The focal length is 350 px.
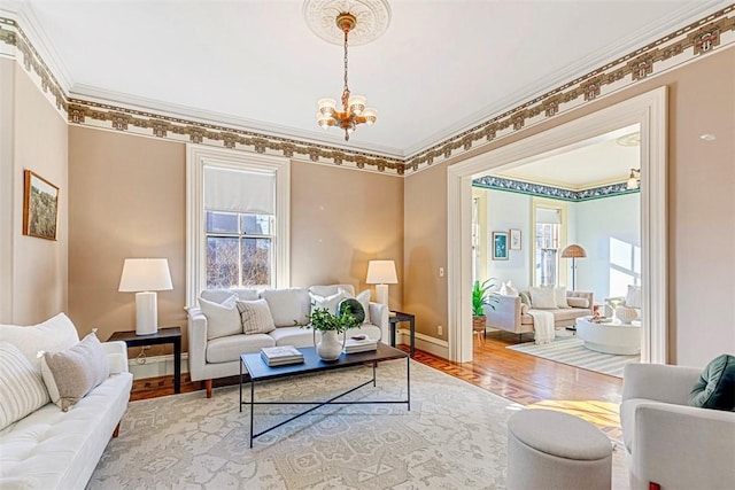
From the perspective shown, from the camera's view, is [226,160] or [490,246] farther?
[490,246]

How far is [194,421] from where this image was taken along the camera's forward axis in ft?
9.04

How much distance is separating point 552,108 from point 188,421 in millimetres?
4238

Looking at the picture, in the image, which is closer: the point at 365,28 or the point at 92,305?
the point at 365,28

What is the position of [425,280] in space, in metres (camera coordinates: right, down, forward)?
(0.85, 0.52, 5.13)

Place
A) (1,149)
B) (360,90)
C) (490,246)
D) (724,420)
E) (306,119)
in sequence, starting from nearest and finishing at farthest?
(724,420) → (1,149) → (360,90) → (306,119) → (490,246)

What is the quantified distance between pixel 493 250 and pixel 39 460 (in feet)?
21.5

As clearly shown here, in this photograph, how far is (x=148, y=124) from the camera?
3904 mm

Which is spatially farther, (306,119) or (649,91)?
(306,119)

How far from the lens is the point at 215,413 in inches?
114

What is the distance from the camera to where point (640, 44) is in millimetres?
2660

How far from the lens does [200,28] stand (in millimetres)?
2584

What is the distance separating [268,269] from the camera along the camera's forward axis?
4605mm

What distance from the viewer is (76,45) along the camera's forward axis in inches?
111

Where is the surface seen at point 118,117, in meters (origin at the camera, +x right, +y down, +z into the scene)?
(-2.68, -1.37, 3.76)

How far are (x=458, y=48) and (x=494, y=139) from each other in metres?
1.46

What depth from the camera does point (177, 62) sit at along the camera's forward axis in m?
3.04

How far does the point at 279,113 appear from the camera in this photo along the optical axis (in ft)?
13.5

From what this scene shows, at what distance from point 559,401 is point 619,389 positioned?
817mm

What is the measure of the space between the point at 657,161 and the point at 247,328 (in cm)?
386

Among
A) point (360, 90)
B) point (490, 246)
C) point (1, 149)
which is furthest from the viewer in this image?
point (490, 246)

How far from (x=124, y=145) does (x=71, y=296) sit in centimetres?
167

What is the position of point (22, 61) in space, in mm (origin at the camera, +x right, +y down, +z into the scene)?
(-2515, -1339, 2543)
